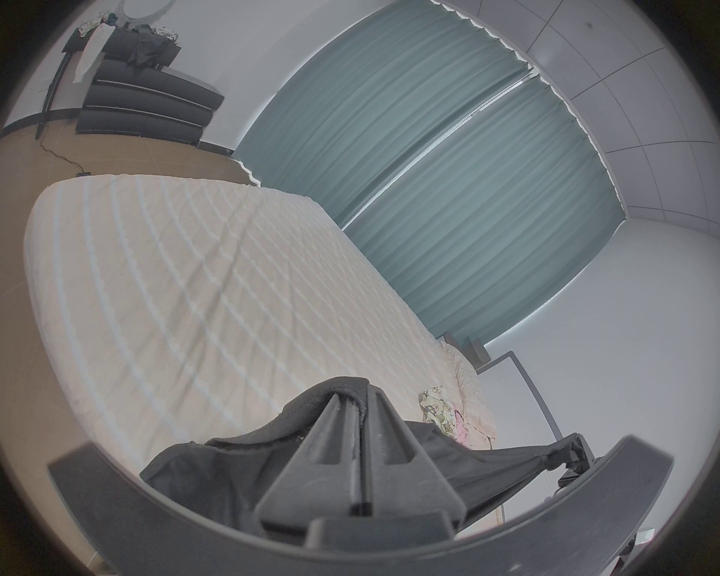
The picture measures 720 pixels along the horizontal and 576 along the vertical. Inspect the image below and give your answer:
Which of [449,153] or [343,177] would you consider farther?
[343,177]

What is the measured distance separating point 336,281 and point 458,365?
1094 millimetres

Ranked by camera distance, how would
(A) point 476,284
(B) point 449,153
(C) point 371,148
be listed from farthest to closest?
(A) point 476,284 → (C) point 371,148 → (B) point 449,153

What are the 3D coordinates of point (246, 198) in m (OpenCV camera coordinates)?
(-0.450, -0.354, 0.666)

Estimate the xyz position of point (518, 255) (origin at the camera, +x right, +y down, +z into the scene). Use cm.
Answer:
(141.7, -28.2, 141.9)

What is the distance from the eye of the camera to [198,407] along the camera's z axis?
0.213 metres

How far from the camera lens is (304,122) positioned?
1469 millimetres

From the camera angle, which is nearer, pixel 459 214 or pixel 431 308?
pixel 459 214

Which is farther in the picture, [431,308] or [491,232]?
[431,308]

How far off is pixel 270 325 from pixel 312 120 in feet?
6.433

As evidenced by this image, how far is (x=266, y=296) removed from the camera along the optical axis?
0.478m

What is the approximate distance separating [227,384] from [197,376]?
0.175ft

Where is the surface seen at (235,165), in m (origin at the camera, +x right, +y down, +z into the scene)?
(-1.366, -1.345, 1.697)

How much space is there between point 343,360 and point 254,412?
30.0cm

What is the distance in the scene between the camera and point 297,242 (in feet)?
2.548

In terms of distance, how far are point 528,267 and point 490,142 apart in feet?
3.741

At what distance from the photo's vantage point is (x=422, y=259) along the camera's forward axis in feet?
5.401

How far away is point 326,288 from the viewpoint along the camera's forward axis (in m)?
0.726

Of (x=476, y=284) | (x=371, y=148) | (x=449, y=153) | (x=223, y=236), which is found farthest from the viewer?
(x=476, y=284)

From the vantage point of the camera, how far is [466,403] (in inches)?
37.14

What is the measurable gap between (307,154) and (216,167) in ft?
2.942

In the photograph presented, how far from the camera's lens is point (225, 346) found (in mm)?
315

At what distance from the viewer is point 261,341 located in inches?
15.26
